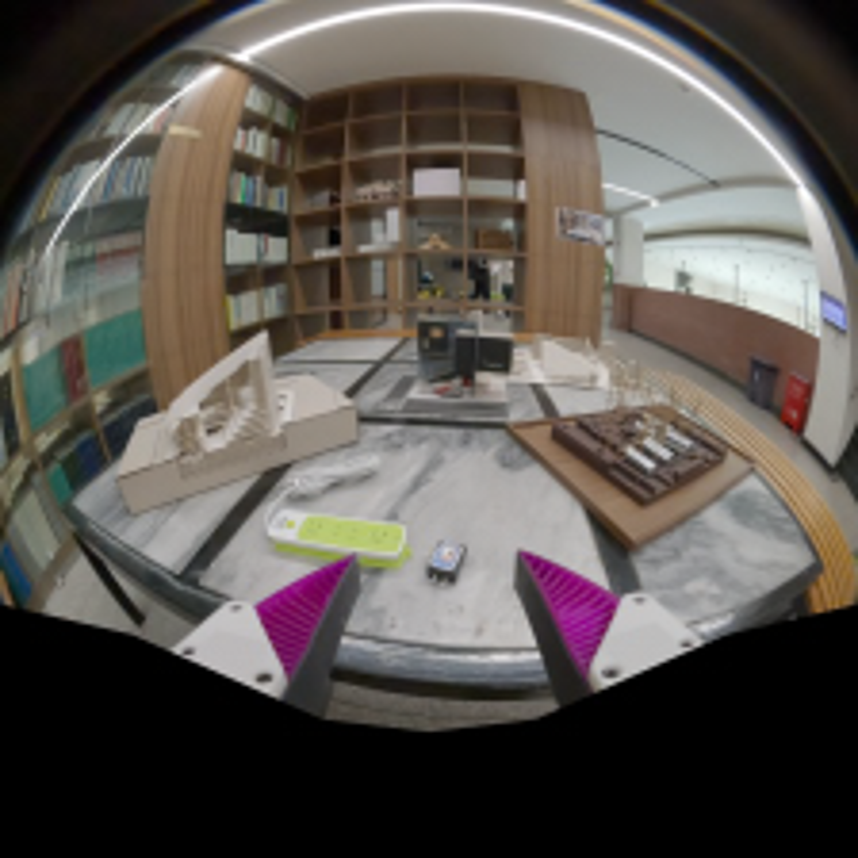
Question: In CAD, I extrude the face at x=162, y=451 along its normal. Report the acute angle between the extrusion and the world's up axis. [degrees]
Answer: 2

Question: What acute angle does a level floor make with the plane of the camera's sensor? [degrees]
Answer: 65

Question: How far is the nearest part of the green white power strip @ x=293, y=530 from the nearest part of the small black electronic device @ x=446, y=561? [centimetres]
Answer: 3.1

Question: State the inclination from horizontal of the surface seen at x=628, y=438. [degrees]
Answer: 1

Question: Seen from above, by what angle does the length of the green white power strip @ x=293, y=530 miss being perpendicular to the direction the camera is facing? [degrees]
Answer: 7

